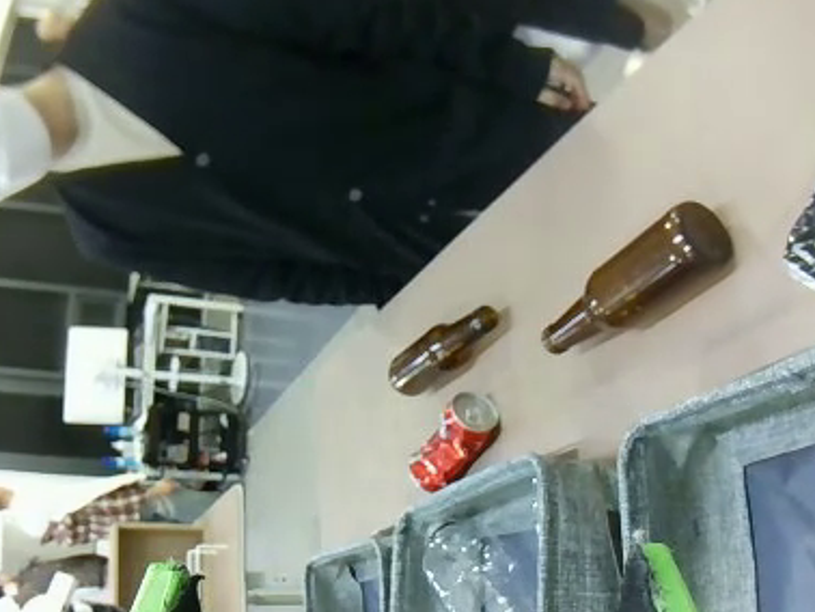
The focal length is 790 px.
Determine whether the brown bottle at (684,244) is wider than 2 cm.
A: Yes
B: No
Answer: A
What distance separates the brown bottle at (684,244) from the camera?
A: 18.8 cm
B: 30.7 cm
C: 50.0 cm
D: 81.5 cm
Answer: C
Guess how far the red can at (468,429) is from the lens.
A: 342.4 cm
B: 78.1 cm
C: 163.5 cm
D: 37.3 cm
Answer: B
